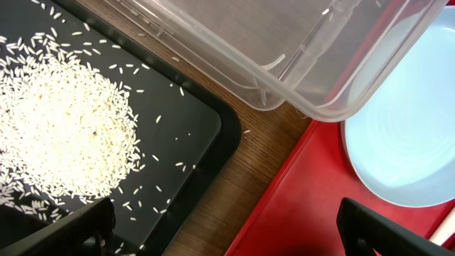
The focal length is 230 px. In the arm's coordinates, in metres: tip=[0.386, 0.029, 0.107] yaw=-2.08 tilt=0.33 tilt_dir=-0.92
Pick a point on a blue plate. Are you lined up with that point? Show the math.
Blue plate: pixel (408, 142)
Spot straight below the gripper: (209, 146)
Gap right in the picture ≈ 0.201 m
Gap up in the picture ≈ 0.001 m
Picture right, in the arm's axes = (cos(yaw), sin(yaw)) = (cos(-2.08), sin(-2.08)) = (-0.487, -0.873)
Picture up, in the arm's axes = (-sin(yaw), cos(yaw)) = (0.873, -0.487)
Move = gap right * picture right + gap up * picture up = 0.201 * (-0.487, -0.873) + 0.001 * (0.873, -0.487) = (-0.097, -0.176) m
New position = tip + move = (0.386, 0.029) + (-0.097, -0.176) = (0.289, -0.147) m
Distance to move = sqrt((-0.097)^2 + (-0.176)^2) = 0.201 m
Lined up (within 0.02 m)? 0.201 >= 0.02, so no
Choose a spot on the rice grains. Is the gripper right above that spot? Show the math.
Rice grains: pixel (64, 121)
Spot straight below the gripper: (209, 146)
Gap right in the picture ≈ -0.117 m
Gap up in the picture ≈ 0.024 m
Picture right, in the arm's axes = (cos(yaw), sin(yaw)) = (cos(-2.08), sin(-2.08)) = (-0.487, -0.873)
Picture up, in the arm's axes = (-sin(yaw), cos(yaw)) = (0.873, -0.487)
Move = gap right * picture right + gap up * picture up = -0.117 * (-0.487, -0.873) + 0.024 * (0.873, -0.487) = (0.078, 0.090) m
New position = tip + move = (0.386, 0.029) + (0.078, 0.090) = (0.464, 0.119) m
Distance to move = sqrt(0.078^2 + 0.090^2) = 0.119 m
Lined up (within 0.02 m)? 0.119 >= 0.02, so no
